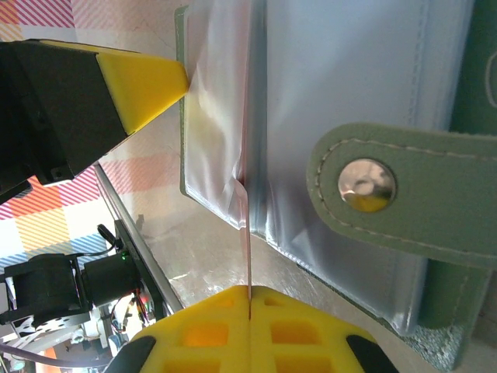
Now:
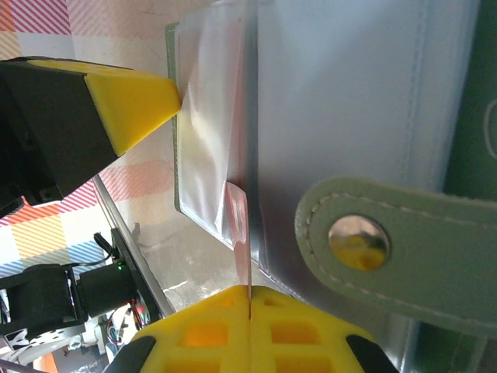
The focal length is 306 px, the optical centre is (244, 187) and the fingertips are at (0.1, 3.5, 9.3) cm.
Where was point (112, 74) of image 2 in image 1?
[122, 54]
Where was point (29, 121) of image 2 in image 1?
[41, 100]
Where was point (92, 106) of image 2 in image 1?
[103, 85]
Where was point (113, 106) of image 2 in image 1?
[124, 86]
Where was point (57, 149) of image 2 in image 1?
[68, 128]
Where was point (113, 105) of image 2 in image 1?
[124, 85]
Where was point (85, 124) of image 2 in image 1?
[96, 104]
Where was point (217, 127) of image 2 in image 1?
[226, 105]
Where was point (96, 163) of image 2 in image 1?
[107, 141]
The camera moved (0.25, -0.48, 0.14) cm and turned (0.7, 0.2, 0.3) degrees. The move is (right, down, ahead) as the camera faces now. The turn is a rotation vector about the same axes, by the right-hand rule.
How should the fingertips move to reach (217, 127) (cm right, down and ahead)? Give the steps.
Match in image 1: (226, 105)
Lens distortion: too large to triangulate
Estimated depth ≈ 12.3 cm
Right of the camera = (x − centre x) × depth ÷ focal length = (217 − 244) × 12.3 ÷ 306 = -1.1 cm
Down from the camera = (y − centre y) × depth ÷ focal length = (127 − 187) × 12.3 ÷ 306 = -2.4 cm
From the fingertips = (right, down, depth) − fingertips = (-1.1, -2.4, 12.3) − (0.1, 3.5, 9.3) = (-1.2, -5.9, 3.0) cm
Is that point where the fingertips would close? no
